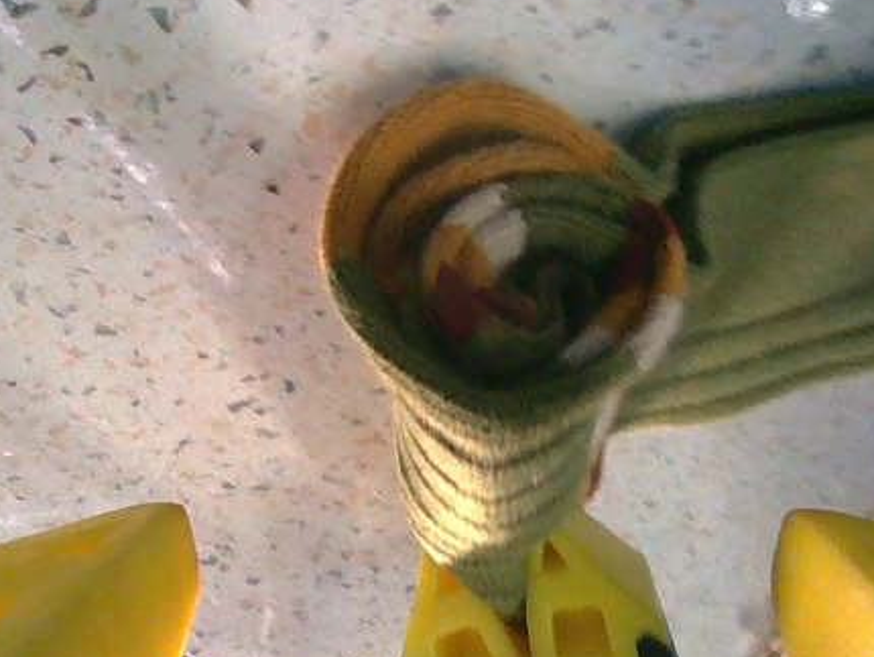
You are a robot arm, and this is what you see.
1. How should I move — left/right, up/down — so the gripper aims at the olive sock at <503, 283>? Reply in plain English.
Before approaching the olive sock at <503, 283>, the arm must first move 3 millimetres to the right and 13 millimetres up.
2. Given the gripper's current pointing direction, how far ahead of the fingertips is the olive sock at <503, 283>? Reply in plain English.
Projected onto the approach axis, the distance from the fingertips to the olive sock at <503, 283> comes to 41 millimetres.
